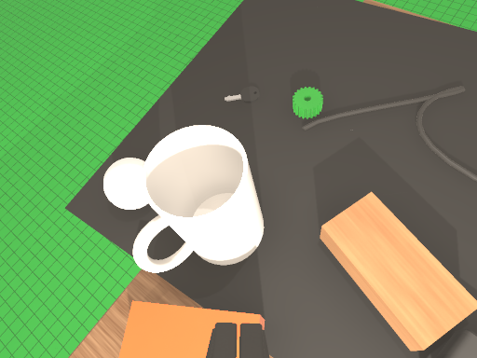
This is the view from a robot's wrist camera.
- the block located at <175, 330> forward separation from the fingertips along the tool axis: 11.9 cm
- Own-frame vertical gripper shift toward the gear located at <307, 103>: up
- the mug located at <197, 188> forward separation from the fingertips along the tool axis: 20.3 cm
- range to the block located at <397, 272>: 26.3 cm
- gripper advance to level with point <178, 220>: 9.9 cm
